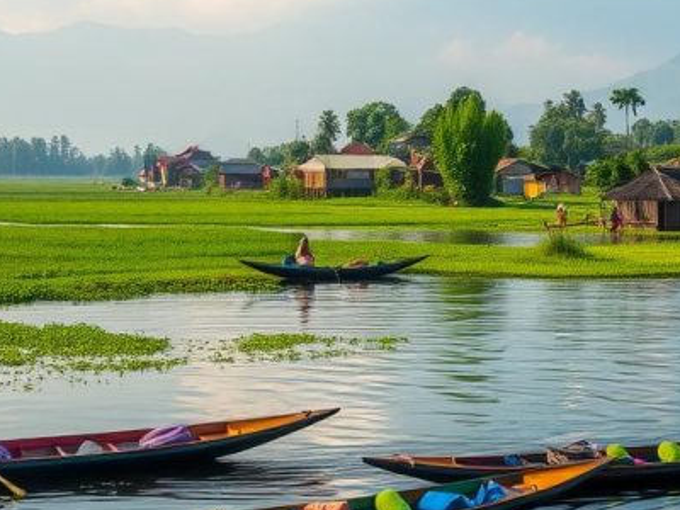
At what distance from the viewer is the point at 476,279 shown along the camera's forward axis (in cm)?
5049

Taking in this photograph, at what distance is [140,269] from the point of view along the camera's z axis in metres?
52.8

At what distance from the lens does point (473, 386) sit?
90.0 feet

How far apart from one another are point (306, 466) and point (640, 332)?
16506 millimetres

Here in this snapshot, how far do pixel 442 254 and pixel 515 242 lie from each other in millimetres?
11663

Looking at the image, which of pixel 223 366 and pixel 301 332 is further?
pixel 301 332

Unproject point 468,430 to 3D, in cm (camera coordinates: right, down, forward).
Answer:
(212, 290, 2317)

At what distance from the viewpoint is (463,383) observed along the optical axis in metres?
27.8

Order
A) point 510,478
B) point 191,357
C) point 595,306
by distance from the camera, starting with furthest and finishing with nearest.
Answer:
point 595,306 → point 191,357 → point 510,478

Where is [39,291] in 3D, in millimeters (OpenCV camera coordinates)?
(-9371, 1139, 44672)

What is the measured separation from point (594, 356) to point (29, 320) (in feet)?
52.0

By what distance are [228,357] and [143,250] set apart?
30.2m

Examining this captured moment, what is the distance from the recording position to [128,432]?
20691 mm

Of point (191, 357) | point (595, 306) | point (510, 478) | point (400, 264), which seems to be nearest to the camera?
point (510, 478)

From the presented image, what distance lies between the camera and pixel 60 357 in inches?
1238

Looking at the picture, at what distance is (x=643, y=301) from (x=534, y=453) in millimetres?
24556

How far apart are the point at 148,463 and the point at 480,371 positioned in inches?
416

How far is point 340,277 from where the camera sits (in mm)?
49660

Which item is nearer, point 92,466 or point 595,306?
point 92,466

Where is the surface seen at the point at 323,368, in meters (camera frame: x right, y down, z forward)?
(-0.33, 2.40, 30.04)

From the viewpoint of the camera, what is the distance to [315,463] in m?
21.1

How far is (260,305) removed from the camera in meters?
42.6

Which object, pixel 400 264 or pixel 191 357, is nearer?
pixel 191 357
